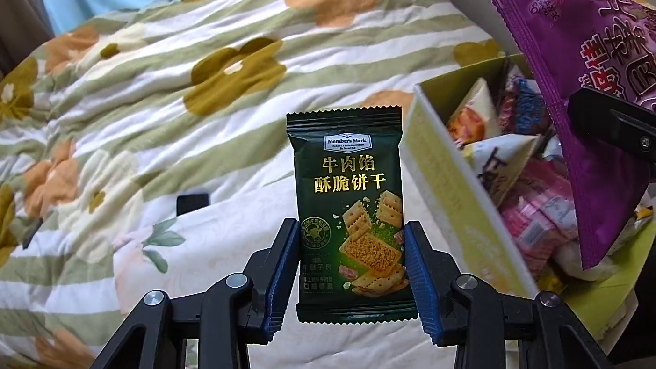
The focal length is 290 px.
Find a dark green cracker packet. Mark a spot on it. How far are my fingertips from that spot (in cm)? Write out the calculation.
Where the fingertips would meet: pixel (351, 229), depth: about 13.1 cm
Dark green cracker packet: pixel (346, 152), depth: about 12.2 cm
Ahead = object depth - fingertip depth = 12.2 - 13.1 = -0.9 cm
Right of the fingertips: about -0.2 cm
Down from the fingertips: about -3.5 cm
Straight-line distance = sqrt(ahead^2 + right^2 + down^2) = sqrt((-0.9)^2 + (-0.2)^2 + (-3.5)^2) = 3.6 cm
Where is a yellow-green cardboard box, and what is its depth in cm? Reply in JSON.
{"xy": [481, 245], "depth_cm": 24.1}
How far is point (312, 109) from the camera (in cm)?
60.2
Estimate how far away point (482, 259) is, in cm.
24.5
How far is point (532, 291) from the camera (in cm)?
17.7
